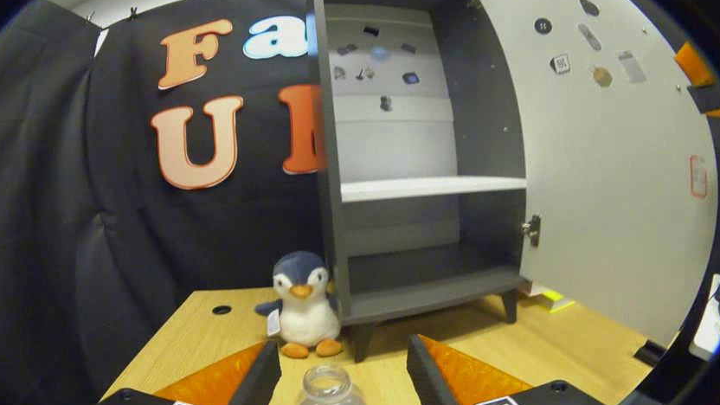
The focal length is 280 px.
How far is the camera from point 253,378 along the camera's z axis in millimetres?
94

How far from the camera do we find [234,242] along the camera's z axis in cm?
76.5

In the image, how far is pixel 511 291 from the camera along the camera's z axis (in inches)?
17.79

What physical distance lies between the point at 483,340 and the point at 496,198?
12.78 inches

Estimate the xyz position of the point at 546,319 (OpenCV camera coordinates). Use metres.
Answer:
(0.412, 0.274, 0.447)

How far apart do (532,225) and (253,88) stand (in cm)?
84.1

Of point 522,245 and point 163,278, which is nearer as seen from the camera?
point 522,245

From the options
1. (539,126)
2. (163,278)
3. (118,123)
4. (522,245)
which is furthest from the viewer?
(163,278)

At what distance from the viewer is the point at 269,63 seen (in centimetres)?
75.9

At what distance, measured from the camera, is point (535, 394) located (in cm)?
6.2

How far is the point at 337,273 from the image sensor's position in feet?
1.211

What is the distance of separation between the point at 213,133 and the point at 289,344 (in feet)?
2.283

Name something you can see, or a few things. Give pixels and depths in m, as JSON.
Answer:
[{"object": "table", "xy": [545, 345], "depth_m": 0.368}]

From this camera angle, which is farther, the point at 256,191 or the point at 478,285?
the point at 256,191

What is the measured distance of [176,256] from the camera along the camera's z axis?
0.746 m

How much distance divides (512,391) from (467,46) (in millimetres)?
722

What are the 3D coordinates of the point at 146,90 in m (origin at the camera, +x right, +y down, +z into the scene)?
(-0.707, -0.456, 0.659)

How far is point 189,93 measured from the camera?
27.74 inches
